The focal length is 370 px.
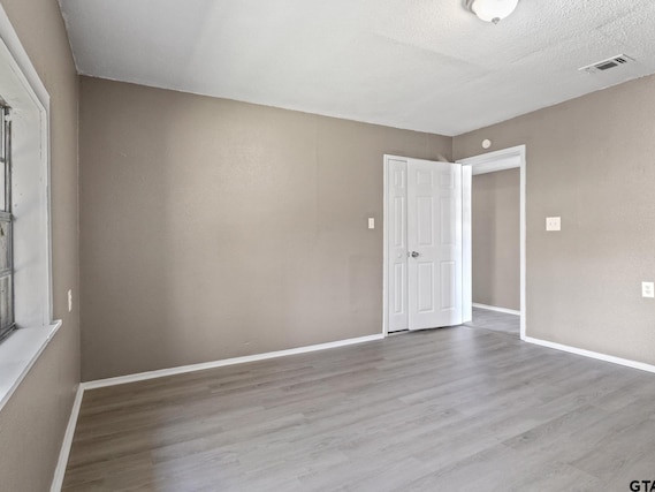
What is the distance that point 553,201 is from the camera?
3743mm

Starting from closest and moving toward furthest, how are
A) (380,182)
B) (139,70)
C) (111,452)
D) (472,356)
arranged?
(111,452)
(139,70)
(472,356)
(380,182)

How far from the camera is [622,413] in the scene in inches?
94.0

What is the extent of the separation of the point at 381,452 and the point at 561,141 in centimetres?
341

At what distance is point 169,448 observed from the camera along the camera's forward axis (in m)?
2.00

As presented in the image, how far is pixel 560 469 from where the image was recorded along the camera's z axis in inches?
71.3

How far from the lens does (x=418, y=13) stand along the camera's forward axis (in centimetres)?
216

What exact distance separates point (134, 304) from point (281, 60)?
2254 millimetres

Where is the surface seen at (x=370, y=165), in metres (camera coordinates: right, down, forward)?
(0.48, -0.91, 4.15)

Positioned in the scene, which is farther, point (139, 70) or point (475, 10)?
point (139, 70)

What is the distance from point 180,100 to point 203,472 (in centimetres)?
282

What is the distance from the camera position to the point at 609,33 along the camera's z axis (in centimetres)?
242

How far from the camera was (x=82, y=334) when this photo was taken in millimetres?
2814

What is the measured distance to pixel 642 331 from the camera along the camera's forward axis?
3.14 m

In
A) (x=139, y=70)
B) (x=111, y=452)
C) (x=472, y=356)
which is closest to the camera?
(x=111, y=452)

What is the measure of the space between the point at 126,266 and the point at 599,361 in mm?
4221

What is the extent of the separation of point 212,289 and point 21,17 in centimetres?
234

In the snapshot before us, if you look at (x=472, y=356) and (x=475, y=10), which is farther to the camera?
(x=472, y=356)

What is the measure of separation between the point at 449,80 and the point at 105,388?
12.3 feet

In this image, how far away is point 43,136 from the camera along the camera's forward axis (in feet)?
5.25

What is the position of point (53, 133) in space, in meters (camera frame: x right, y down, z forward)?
(-1.38, -0.57, 1.82)

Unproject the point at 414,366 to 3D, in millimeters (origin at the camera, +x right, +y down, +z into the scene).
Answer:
(774, 1072, 3258)
